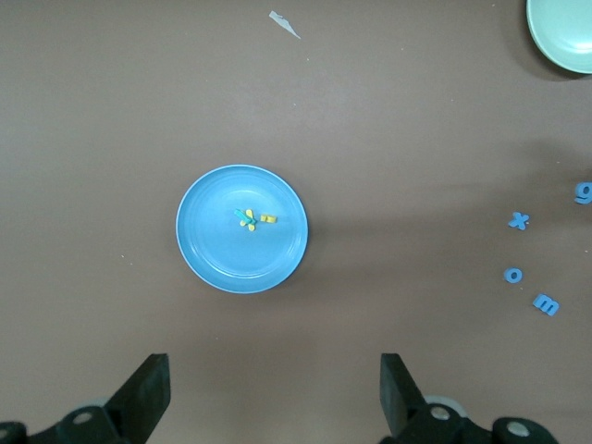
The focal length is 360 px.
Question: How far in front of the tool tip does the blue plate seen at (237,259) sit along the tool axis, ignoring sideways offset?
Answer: About 0.397 m.

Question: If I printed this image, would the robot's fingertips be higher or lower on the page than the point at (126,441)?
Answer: Higher.

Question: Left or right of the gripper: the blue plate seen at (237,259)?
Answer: Left.

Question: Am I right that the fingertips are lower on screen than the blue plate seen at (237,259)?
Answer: Yes.

